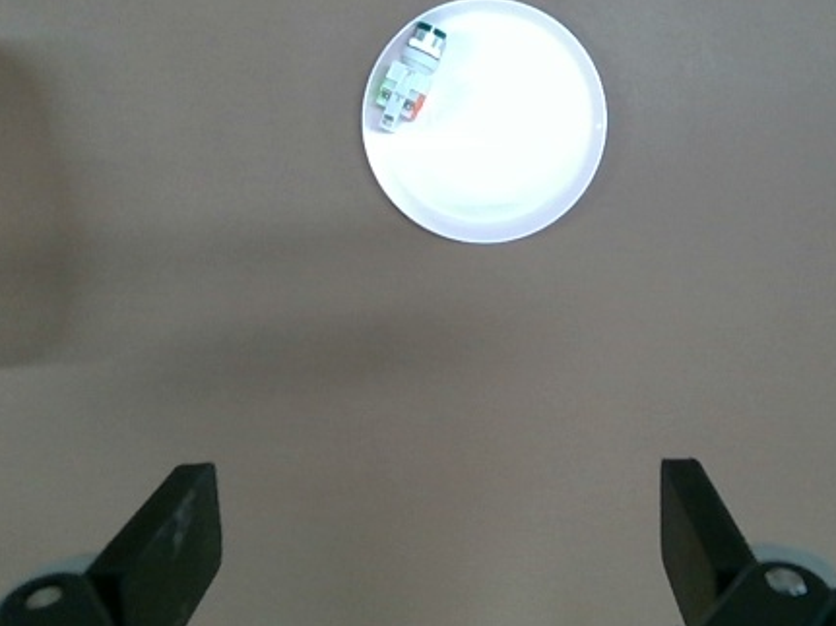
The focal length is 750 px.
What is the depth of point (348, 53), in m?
0.57
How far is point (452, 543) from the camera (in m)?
0.62
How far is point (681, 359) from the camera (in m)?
0.60
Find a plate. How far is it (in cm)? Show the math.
Position in the image: (499, 152)
Edges: (398, 33), (571, 206)
Apparent size = sqrt((571 - 398)^2 + (206 - 33)^2) = 245 px
Real size ≈ 18.3 cm
Distance = focal length * real size / apparent size = 750 * 18.3 / 245 = 56.0 cm
